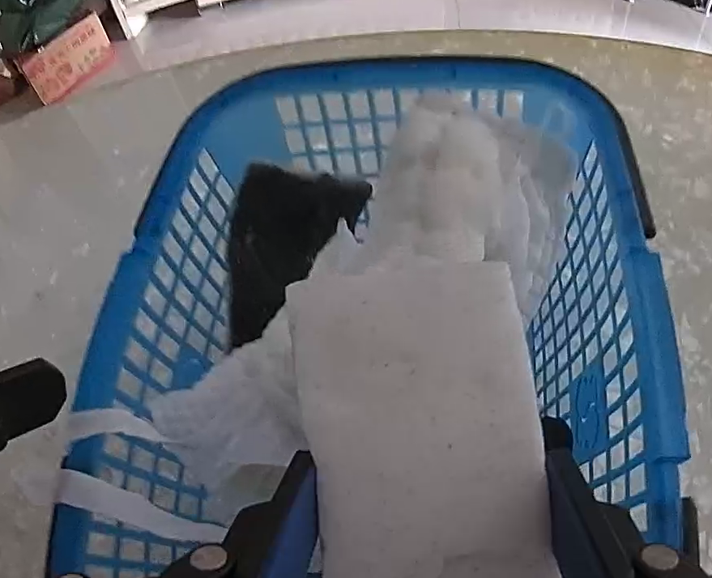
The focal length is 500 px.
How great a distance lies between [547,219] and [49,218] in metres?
0.415

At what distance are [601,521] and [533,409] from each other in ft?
0.102

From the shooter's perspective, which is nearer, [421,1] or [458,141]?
[458,141]

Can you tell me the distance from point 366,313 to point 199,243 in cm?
10.5

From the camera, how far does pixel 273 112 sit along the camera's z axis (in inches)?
8.24

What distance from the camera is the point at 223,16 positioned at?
4.528 feet

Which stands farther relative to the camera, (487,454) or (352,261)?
(352,261)

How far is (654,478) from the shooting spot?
9.7cm

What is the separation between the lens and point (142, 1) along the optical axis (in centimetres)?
135.3

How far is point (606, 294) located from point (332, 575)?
118 mm

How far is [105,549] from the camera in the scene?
122 mm

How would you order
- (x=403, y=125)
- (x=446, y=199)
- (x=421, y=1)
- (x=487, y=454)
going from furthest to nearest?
(x=421, y=1) > (x=403, y=125) > (x=446, y=199) > (x=487, y=454)

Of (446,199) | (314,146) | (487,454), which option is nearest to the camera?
(487,454)

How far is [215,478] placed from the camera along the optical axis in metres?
0.151

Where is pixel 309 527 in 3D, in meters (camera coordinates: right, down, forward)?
(-0.011, 0.049, 0.094)

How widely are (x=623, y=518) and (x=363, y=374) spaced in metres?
0.063

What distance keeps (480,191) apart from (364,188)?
0.076 meters

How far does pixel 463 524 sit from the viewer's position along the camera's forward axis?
95 mm

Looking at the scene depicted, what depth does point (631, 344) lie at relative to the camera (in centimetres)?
12.3

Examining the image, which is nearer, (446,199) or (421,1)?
(446,199)

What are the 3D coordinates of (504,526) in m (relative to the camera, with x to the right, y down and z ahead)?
(0.030, 0.050, 0.093)

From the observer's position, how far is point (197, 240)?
19.2 centimetres

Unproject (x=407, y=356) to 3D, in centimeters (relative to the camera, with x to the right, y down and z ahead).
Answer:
(1.1, 1.5, 10.9)
